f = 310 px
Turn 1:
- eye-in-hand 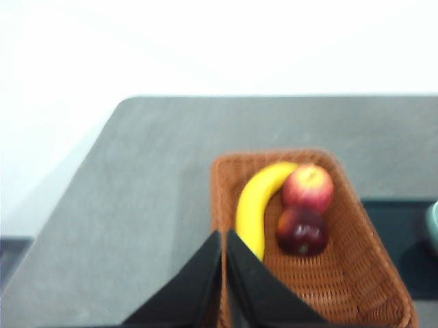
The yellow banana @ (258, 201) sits 43 centimeters from the camera.
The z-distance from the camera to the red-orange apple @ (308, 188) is 42 centimeters.
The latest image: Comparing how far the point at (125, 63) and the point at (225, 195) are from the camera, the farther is the point at (125, 63).
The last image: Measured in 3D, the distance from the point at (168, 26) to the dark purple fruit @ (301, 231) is 53 centimeters.
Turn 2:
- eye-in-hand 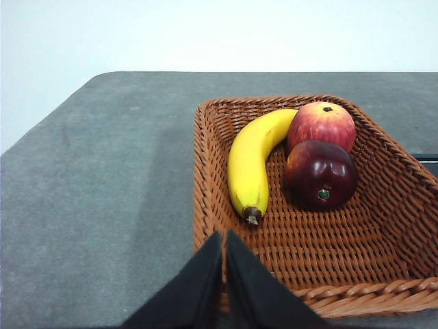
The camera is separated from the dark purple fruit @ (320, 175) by 27 centimeters.
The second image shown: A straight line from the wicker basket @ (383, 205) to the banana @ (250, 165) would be 13 centimeters long.
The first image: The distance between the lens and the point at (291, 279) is 39 centimeters.
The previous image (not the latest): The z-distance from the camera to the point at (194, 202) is 50 centimeters.
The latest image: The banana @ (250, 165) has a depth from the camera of 29 centimeters.
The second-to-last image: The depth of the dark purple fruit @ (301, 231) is 38 centimeters.
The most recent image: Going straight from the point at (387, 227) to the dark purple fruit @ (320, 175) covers 7 centimeters.
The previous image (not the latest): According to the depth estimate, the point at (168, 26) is 68 centimeters from the camera.
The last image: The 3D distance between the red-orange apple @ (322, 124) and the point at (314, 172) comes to 7 centimeters.
